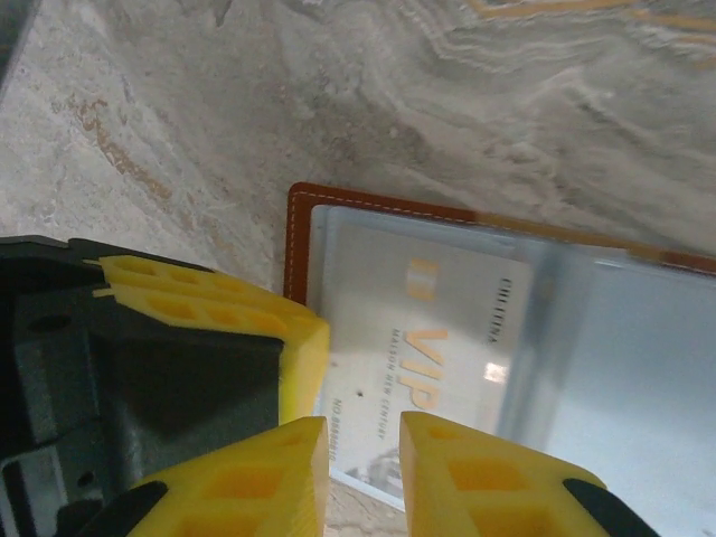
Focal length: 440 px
Does the thin whitish credit card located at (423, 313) lie closer than 10 centimeters to the tips of the claw? (Y/N)
=> Y.
